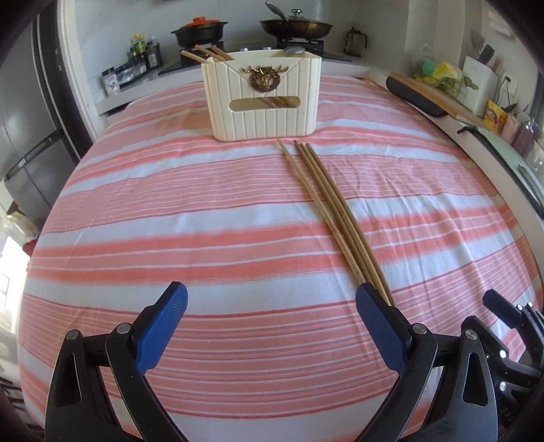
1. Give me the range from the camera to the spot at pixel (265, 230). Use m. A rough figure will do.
Depth: 0.20 metres.
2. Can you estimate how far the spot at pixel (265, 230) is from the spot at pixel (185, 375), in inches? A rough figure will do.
approx 6 inches
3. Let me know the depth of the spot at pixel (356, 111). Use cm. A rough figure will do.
Its depth is about 36 centimetres.
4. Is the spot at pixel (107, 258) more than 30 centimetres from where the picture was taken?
no
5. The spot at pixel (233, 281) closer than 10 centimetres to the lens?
no
